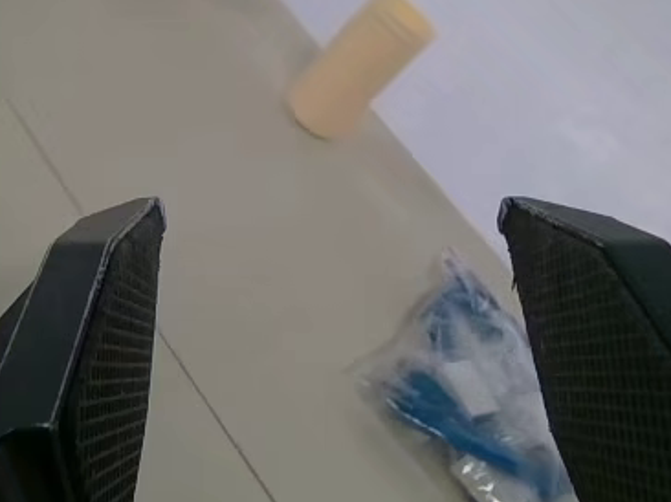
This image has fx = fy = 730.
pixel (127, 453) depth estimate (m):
0.075
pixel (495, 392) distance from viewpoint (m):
0.462
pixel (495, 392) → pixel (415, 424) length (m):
0.074
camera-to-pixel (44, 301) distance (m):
0.068
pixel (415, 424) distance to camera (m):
0.411
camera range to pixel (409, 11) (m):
0.544
